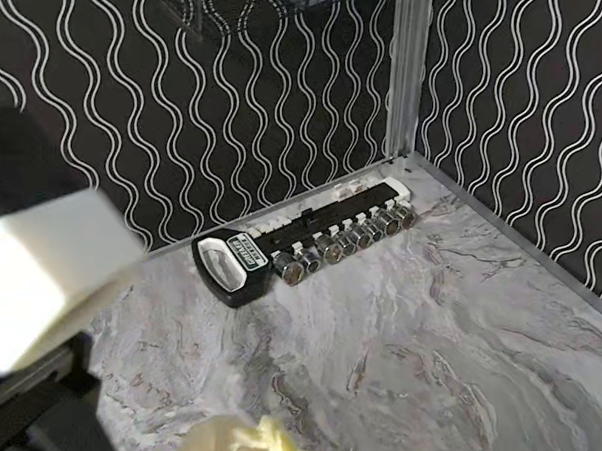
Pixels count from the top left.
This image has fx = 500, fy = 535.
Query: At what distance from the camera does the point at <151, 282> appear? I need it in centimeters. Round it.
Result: 65
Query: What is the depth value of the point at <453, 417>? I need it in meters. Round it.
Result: 0.49
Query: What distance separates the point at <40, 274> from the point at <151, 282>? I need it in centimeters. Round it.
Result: 58
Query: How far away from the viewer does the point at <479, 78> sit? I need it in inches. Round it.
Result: 28
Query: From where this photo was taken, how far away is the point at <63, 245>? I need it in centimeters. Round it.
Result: 10
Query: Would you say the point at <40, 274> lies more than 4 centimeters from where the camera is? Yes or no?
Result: yes
